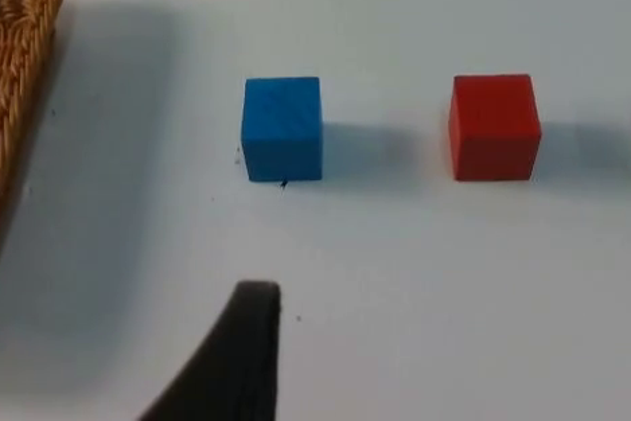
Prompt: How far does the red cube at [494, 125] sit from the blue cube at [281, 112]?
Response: 13.1 cm

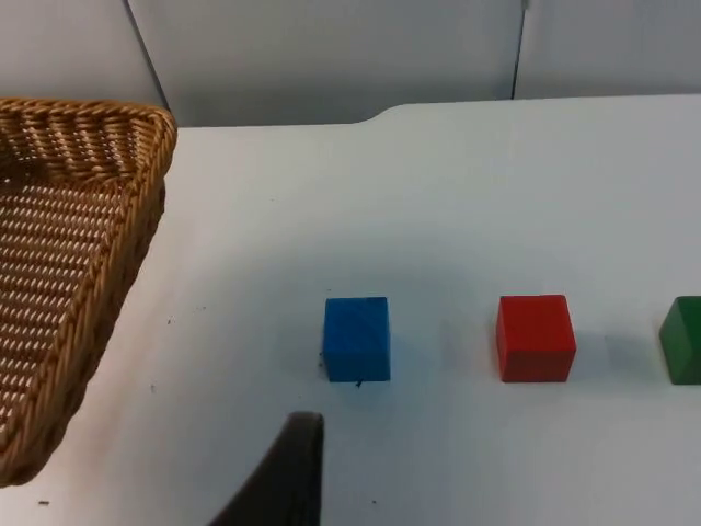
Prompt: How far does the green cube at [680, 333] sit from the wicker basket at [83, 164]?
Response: 49.2 cm

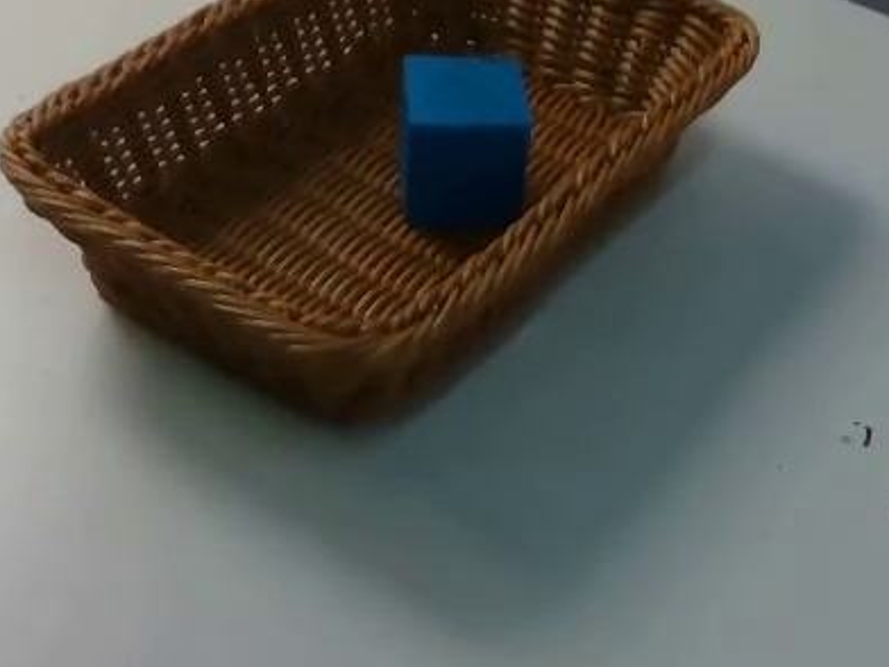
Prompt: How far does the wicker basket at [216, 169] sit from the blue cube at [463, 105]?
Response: 11.6 cm

